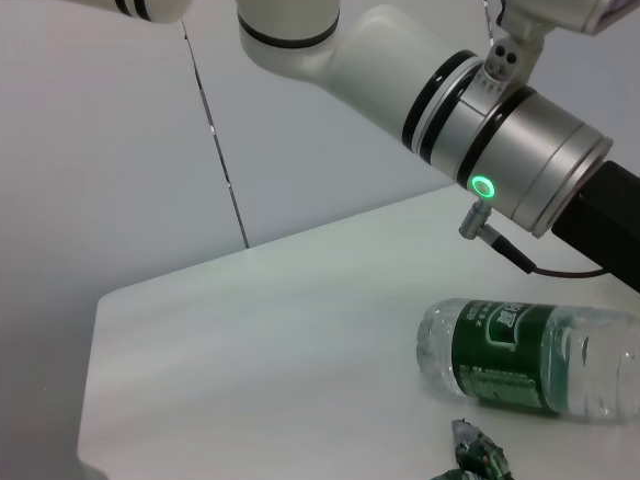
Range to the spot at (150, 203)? 33.5 inches
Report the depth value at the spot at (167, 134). 32.9 inches
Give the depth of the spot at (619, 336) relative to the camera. 13.6 inches
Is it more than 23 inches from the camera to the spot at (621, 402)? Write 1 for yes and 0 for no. 0
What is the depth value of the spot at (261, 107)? 33.7 inches
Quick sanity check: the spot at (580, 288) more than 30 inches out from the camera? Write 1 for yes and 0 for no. 0
